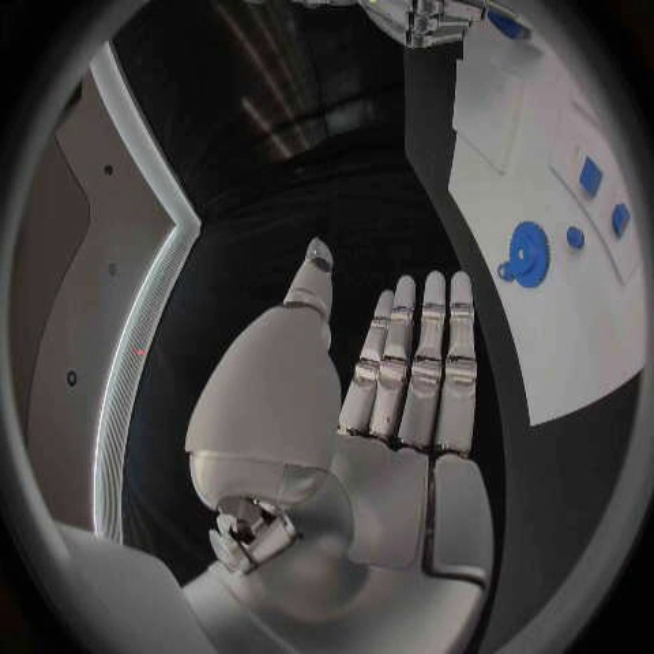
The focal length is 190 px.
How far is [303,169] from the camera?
1.03 m

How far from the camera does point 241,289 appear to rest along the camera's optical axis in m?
0.89

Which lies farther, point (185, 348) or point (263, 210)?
point (263, 210)

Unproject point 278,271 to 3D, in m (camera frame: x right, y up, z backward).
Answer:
(-0.252, 0.220, -0.865)

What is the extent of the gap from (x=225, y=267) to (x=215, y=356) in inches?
18.81

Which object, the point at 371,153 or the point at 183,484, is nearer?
the point at 183,484

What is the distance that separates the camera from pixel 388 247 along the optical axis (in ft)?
2.45

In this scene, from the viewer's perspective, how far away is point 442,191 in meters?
0.33

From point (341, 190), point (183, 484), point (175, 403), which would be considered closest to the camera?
point (183, 484)

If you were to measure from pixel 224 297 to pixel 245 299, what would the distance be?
17.4 cm

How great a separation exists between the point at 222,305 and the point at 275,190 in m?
0.76

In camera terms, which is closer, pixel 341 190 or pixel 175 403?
pixel 175 403

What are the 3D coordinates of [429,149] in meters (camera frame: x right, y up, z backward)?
(0.248, 0.357, -0.337)

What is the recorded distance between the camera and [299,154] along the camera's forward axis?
37.64 inches

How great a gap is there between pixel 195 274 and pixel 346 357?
120.1cm

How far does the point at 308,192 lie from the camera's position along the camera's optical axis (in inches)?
41.35

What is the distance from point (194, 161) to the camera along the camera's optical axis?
37.95 inches

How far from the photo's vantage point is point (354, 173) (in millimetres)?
995

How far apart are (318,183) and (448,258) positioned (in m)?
0.88

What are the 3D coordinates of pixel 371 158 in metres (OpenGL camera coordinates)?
(0.250, 0.825, -0.928)

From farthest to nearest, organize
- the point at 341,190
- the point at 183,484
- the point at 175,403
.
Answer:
1. the point at 341,190
2. the point at 175,403
3. the point at 183,484

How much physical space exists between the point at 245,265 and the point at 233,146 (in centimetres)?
70.8

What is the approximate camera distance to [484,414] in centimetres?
39.4
